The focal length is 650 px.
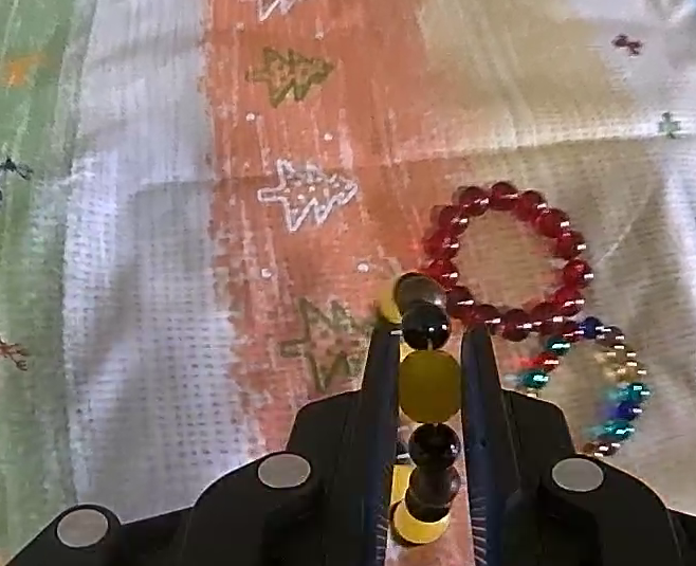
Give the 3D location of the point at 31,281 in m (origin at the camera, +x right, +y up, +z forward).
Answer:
(-0.129, -0.003, 0.243)

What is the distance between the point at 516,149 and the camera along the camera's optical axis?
0.292 meters

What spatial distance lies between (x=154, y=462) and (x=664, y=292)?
222mm

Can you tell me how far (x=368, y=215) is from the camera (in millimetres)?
275

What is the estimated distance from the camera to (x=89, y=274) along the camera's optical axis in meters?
0.248

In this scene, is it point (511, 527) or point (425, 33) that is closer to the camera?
point (511, 527)

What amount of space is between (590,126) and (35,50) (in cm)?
29.0

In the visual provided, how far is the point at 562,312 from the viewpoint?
25.8cm

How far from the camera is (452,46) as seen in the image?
0.319 metres

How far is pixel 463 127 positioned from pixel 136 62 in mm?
165

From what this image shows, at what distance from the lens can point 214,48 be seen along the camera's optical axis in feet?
1.010

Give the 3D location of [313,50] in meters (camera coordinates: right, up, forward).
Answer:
(-0.019, 0.116, 0.312)

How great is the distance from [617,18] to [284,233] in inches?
9.44

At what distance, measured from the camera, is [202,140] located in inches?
11.18

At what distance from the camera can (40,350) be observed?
232 mm

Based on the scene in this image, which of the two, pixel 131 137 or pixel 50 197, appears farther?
pixel 131 137

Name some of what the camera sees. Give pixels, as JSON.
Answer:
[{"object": "multicoloured bead bracelet", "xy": [596, 395]}, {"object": "yellow-and-brown bead bracelet", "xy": [426, 384]}, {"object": "red bead bracelet", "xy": [511, 257]}]

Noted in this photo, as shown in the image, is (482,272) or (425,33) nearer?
(482,272)
